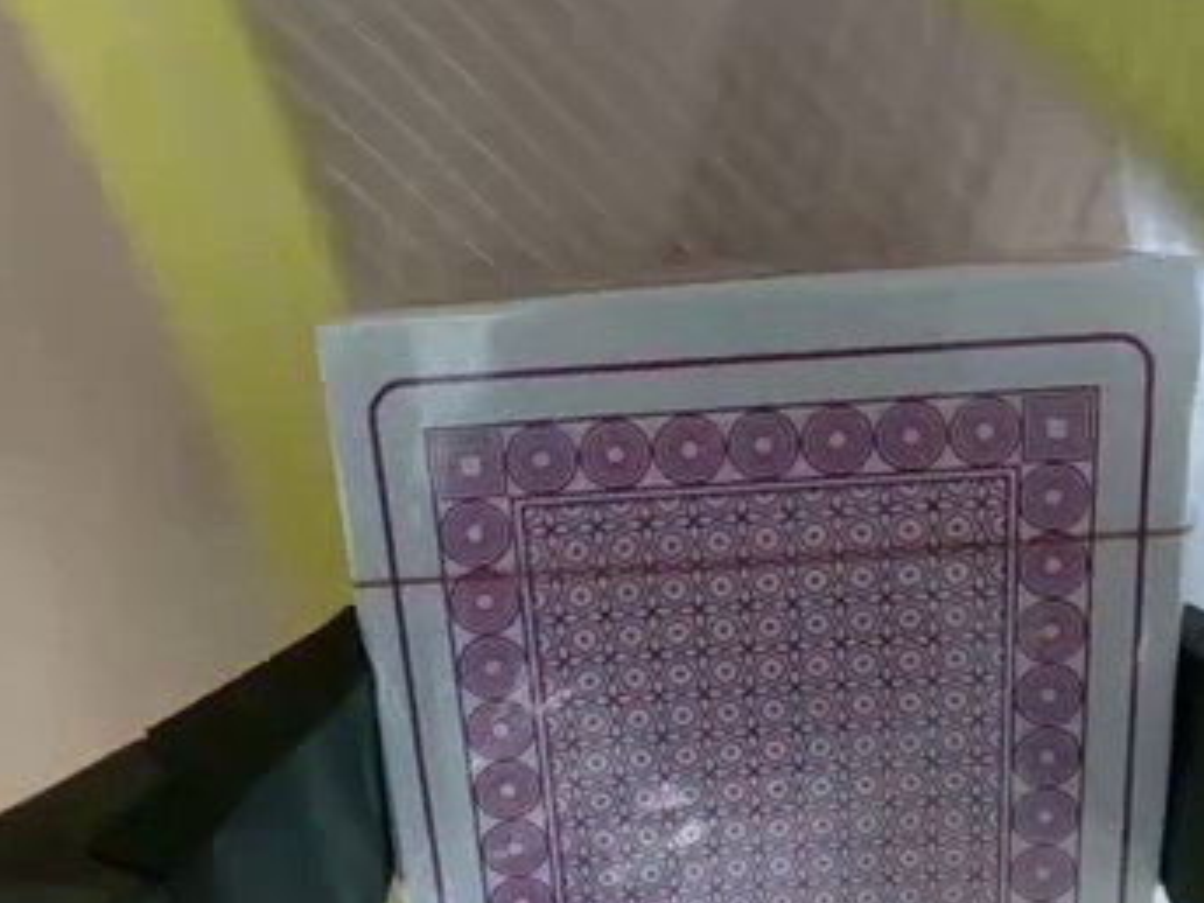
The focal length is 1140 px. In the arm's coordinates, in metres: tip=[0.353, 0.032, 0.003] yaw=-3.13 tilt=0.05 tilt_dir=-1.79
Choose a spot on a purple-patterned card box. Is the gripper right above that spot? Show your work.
Purple-patterned card box: at (764, 736)
Going straight down, the gripper lands at: (771, 647)
Gap right in the picture ≈ -0.003 m
Gap up in the picture ≈ 0.004 m
Picture right, in the arm's axes = (cos(yaw), sin(yaw)) = (cos(-3.13), sin(-3.13)) = (-1.000, -0.012)
Picture up, in the arm's axes = (-sin(yaw), cos(yaw)) = (0.012, -1.000)
Move = gap right × picture right + gap up × picture up = -0.003 × (-1.000, -0.012) + 0.004 × (0.012, -1.000) = (0.003, -0.004) m
New position = tip + move = (0.353, 0.032) + (0.003, -0.004) = (0.356, 0.028) m
Distance to move = √(0.003² + (-0.004)²) = 0.005 m
Lined up (within 0.02 m)? 0.005 < 0.02, so yes
